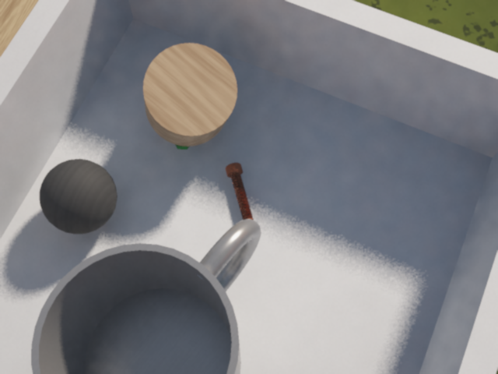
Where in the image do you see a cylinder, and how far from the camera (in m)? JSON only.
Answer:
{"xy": [189, 93], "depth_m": 0.331}

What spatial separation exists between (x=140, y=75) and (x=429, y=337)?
22.2cm

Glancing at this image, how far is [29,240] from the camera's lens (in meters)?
0.35

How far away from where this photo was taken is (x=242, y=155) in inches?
14.68

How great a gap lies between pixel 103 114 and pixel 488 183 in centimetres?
22.3

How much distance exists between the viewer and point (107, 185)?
1.096 ft

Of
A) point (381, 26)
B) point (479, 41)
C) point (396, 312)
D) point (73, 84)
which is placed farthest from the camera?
point (479, 41)

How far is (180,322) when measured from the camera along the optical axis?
0.34 meters

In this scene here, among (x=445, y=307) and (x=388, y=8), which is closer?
(x=445, y=307)

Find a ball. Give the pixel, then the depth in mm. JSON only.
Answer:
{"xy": [78, 196], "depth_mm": 323}

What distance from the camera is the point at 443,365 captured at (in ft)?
0.95

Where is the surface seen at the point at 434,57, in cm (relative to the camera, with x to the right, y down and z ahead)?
(9.0, -6.3, 31.5)

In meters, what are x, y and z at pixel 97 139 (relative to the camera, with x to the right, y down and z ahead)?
(-0.088, -0.027, 0.376)

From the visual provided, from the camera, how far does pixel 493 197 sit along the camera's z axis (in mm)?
328

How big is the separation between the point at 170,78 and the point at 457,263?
0.18 meters

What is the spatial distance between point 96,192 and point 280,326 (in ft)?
0.39

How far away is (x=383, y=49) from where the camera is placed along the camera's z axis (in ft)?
1.07

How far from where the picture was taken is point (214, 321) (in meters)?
0.34

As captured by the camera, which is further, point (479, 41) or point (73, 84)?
point (479, 41)
